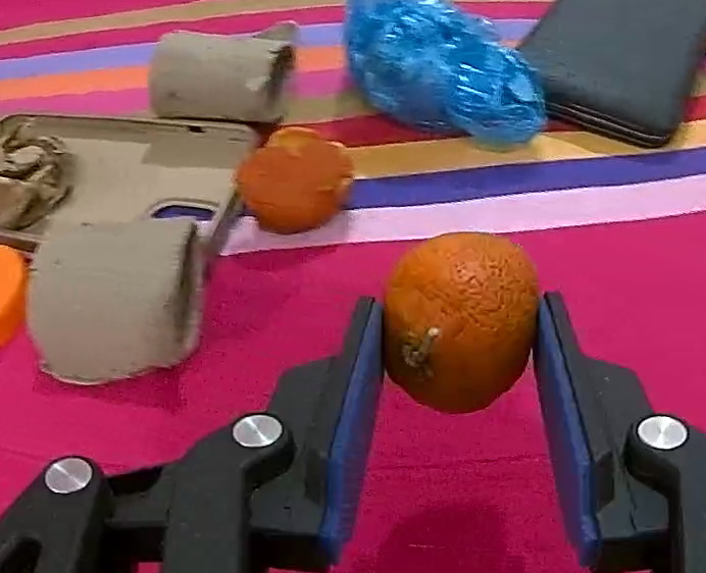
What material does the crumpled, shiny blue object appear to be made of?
It appears to be made of thin plastic film.
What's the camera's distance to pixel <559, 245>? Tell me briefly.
204 mm or so.
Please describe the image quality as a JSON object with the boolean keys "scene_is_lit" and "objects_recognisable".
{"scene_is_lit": true, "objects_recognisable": true}
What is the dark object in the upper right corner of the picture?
It appears to be a dark, flat case or wallet with rounded corners.
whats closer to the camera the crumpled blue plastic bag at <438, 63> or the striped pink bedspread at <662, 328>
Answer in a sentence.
The nearer one is the striped pink bedspread.
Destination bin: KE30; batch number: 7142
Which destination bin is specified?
Bin KE30
